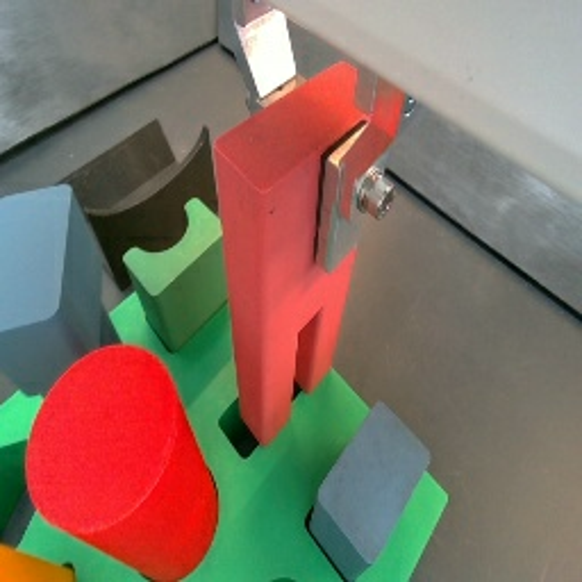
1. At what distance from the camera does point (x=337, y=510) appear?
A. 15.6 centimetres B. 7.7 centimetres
A
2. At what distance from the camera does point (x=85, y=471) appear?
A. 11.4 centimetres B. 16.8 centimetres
A
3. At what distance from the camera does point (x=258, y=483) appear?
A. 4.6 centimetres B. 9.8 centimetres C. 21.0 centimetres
C
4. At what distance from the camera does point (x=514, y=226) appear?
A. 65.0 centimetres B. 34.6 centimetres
B
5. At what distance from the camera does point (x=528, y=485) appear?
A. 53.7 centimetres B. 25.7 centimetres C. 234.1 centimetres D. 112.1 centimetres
B
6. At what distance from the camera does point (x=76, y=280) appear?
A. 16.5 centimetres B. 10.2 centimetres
A
